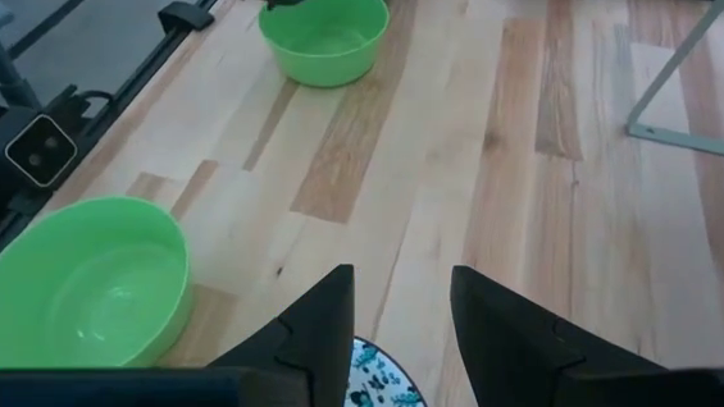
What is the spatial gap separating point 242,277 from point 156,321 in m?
0.061

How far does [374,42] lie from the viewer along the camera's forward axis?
37.3 cm

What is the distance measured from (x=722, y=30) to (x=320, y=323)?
23.24 inches

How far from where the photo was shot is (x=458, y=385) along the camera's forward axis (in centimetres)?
25.2

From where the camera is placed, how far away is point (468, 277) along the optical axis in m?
0.096

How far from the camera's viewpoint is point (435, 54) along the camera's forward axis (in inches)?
16.85

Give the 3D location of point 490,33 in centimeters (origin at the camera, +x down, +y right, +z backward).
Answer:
(-18.2, 13.7, -44.7)

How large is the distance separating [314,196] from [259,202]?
1.70 inches

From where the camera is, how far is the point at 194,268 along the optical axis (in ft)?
0.969

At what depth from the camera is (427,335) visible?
269 mm

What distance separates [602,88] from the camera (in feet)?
1.315

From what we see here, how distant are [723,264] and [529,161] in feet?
0.504

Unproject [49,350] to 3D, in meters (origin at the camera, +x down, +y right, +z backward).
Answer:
(0.091, -0.194, -0.254)

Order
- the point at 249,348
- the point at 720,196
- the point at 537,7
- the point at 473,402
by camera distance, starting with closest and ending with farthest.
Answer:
the point at 249,348 → the point at 473,402 → the point at 720,196 → the point at 537,7

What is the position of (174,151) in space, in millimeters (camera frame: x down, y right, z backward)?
(-44, -159, -354)

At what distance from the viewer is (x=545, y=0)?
48.1cm

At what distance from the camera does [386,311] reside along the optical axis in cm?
27.8

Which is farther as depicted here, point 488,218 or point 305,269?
point 488,218

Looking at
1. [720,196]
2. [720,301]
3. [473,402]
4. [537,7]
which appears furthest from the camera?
[537,7]

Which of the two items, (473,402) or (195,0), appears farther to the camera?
(195,0)

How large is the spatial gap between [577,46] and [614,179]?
0.573 feet

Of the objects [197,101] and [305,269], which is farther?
[197,101]

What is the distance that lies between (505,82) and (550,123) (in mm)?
62
